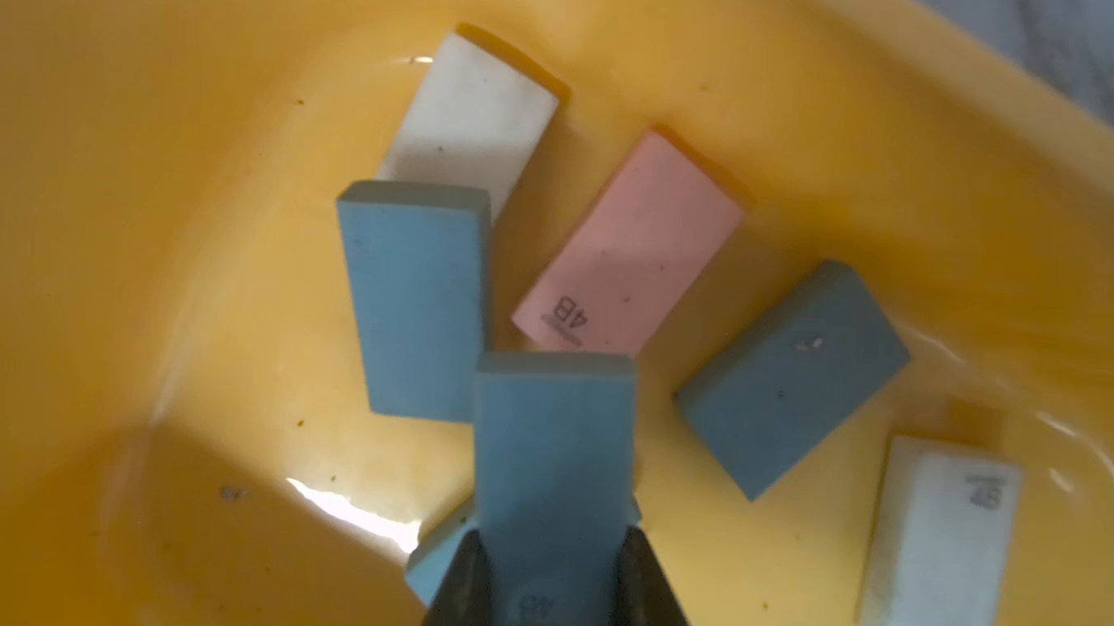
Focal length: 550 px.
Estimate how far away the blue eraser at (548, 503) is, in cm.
8.2
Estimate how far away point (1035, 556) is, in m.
0.124
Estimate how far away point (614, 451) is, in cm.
8.3
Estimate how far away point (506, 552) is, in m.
0.085
